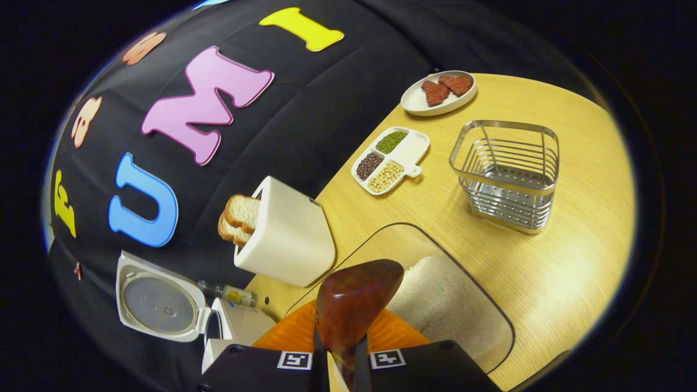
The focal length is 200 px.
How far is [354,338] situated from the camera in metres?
0.069

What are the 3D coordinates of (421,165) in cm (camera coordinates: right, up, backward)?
(12.3, 6.1, -32.1)

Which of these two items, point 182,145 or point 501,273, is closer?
point 501,273

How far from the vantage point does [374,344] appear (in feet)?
0.222

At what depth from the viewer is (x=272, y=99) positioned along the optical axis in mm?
485

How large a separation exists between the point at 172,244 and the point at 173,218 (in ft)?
0.394

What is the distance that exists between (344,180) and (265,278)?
39.6 centimetres

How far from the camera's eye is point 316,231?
34.0cm

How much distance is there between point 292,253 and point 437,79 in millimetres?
552

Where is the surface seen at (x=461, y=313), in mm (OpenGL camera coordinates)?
(121, -134, -148)

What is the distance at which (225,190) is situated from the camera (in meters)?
0.519

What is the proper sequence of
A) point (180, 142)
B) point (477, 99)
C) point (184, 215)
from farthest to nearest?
point (184, 215)
point (180, 142)
point (477, 99)

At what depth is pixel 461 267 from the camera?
7.22 inches

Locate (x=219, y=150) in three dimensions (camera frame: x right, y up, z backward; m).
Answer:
(-0.364, 0.157, -0.475)

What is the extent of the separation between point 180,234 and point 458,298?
2.452ft

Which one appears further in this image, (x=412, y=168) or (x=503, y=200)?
(x=412, y=168)

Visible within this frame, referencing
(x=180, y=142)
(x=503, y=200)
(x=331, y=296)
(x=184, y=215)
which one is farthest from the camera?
(x=184, y=215)

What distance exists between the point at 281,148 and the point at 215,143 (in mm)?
204

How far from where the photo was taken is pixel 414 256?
0.238m

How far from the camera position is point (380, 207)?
341 millimetres

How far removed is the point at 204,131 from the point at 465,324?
27.83 inches

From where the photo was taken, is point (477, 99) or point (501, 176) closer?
point (501, 176)

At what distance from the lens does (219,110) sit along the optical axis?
432 millimetres
